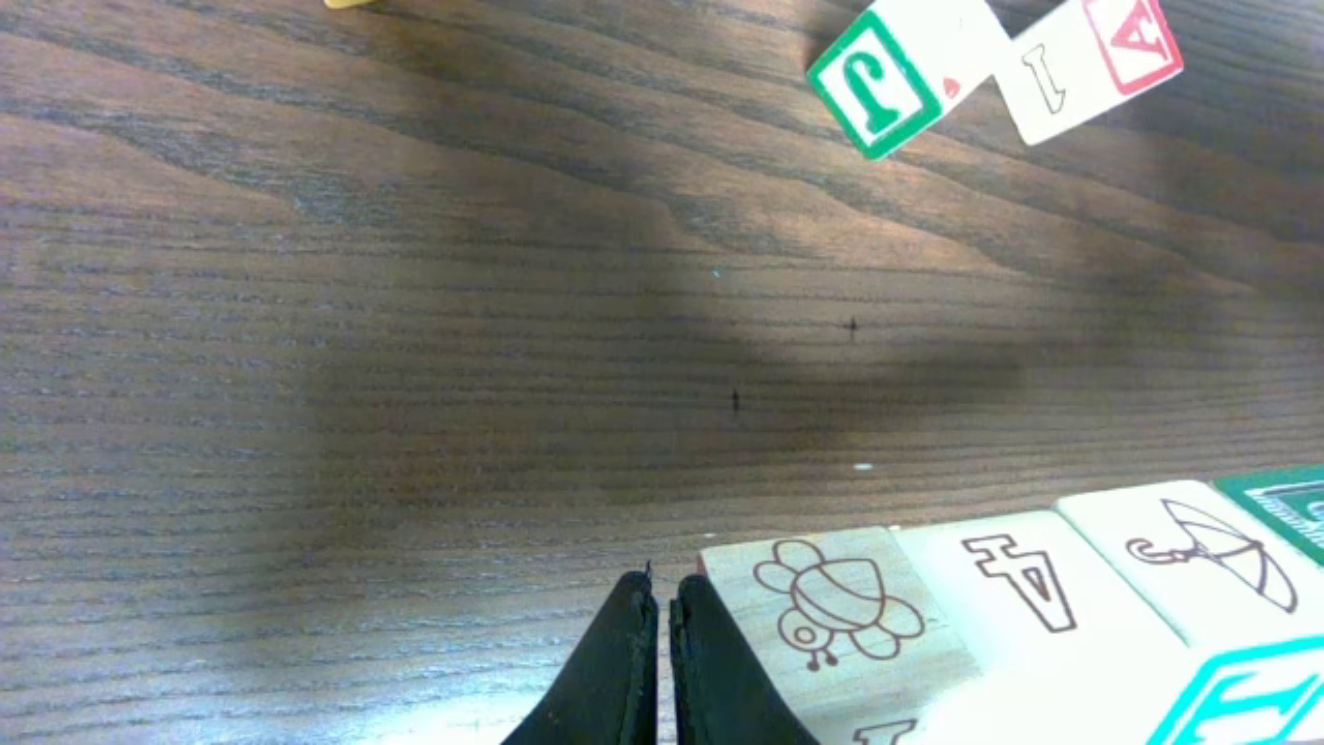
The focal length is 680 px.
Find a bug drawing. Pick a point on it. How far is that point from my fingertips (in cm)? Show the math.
Where the fingertips would meet: at (661, 611), depth ≈ 9.5 cm
Bug drawing: at (843, 603), depth ≈ 9.0 cm
Forward = object depth - fingertip depth = 9.0 - 9.5 = -0.5 cm
Right of the fingertips ≈ 2.4 cm
Down from the fingertips ≈ -0.3 cm
Total distance = √(forward² + right² + down²) = √((-0.5)² + 2.4² + (-0.3)²) = 2.5 cm
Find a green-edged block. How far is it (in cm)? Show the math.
Position in the image: (876, 92)
Opposite edges: (838, 40), (909, 138)
Size in pixels = √((909 - 838)² + (138 - 40)²) = 121 px
Real size ≈ 2.9 cm
Distance from the camera = focal length · real size / size in pixels = 680 · 2.9 / 121 = 16.3 cm
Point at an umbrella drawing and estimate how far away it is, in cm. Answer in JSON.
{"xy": [1225, 547], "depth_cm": 10.0}
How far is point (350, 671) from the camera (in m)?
0.127
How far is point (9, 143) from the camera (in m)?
0.118
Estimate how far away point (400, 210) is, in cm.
13.9
